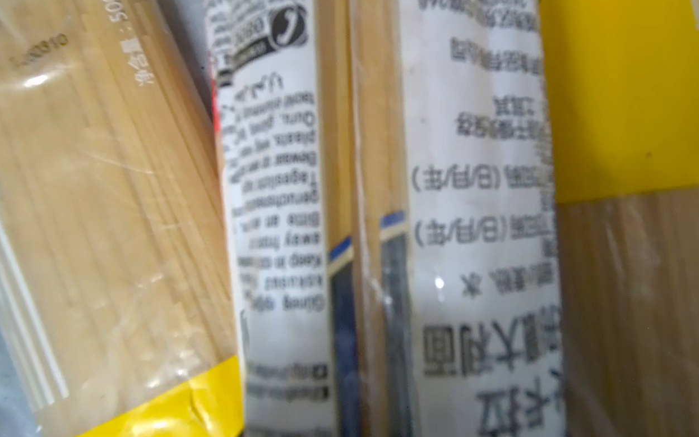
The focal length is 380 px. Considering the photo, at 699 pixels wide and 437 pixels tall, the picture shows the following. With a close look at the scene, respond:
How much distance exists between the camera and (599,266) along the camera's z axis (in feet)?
0.257

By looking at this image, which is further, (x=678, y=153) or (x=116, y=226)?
(x=116, y=226)

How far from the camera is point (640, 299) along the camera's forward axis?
0.074 m

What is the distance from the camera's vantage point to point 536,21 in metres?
0.060

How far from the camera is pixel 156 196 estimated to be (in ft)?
0.407

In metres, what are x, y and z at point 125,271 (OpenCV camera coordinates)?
(-0.065, 0.014, 0.124)

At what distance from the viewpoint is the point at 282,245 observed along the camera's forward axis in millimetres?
59

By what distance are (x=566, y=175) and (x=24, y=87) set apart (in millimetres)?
156

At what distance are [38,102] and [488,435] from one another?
146mm

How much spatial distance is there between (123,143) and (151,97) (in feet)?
0.051

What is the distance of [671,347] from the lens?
71 millimetres

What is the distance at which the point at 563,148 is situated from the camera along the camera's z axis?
0.082 metres

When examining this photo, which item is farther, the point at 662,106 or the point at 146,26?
the point at 146,26

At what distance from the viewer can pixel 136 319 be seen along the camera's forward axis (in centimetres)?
12.4

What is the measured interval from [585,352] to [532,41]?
65mm

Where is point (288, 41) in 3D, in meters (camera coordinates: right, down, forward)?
(-0.009, -0.027, 0.060)

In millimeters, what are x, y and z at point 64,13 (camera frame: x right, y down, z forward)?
(-85, -59, 123)

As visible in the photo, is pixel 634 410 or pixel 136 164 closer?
pixel 634 410

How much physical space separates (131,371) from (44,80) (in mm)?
85

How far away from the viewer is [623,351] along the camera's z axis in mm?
76
